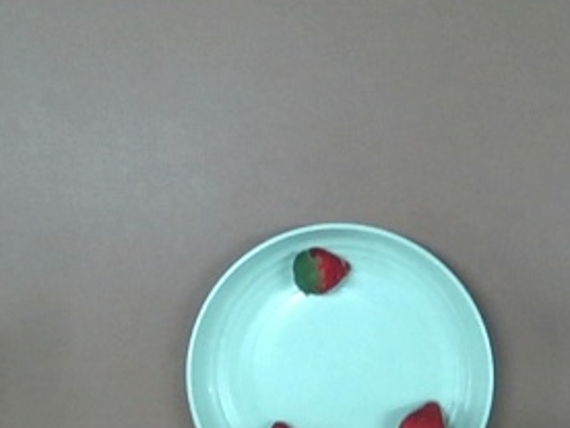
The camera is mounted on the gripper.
**Question:** In this picture, how far from the camera is the point at column 131, row 94?
**Answer:** 55.8 cm

**Question:** how far away is the point at column 498, row 98 from the point at column 207, row 218
**Answer:** 20.7 cm

**Question:** Checking: how far is the point at column 498, row 98 from my camera right now?
**Answer:** 52.9 cm

